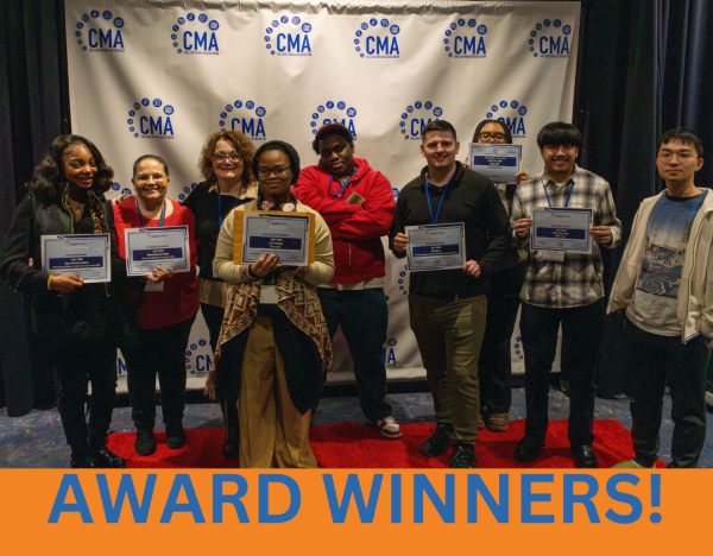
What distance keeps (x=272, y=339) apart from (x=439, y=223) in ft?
3.17

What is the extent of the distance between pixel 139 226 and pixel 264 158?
88 centimetres

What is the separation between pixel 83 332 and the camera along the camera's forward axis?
2195mm

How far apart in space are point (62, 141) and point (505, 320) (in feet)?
8.32

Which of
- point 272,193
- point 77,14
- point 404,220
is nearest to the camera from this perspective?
point 272,193

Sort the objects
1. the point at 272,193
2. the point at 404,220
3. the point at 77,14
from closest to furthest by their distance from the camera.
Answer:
1. the point at 272,193
2. the point at 404,220
3. the point at 77,14

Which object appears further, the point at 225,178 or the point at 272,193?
the point at 225,178

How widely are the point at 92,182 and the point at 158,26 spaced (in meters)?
1.47

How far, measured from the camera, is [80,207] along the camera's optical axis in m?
2.29

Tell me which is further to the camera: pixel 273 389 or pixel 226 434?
pixel 226 434

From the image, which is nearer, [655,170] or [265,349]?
[265,349]

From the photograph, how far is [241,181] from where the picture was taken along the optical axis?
2562 mm

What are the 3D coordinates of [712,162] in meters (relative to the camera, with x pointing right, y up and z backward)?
(2.46, 0.80, -3.21)

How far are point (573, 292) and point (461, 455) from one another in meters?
1.00

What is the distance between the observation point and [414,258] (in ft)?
7.49

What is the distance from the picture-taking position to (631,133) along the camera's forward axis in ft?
10.6

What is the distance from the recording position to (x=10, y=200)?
305 centimetres

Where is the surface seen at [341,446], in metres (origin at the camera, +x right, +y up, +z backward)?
(-0.09, -1.00, -2.76)

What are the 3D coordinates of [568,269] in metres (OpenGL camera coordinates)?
(1.07, 0.04, -2.33)

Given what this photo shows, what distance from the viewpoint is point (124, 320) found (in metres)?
2.36

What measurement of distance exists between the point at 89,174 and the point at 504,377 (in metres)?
2.58

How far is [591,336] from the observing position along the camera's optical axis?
2357mm

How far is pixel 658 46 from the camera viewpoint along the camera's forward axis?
10.6 ft
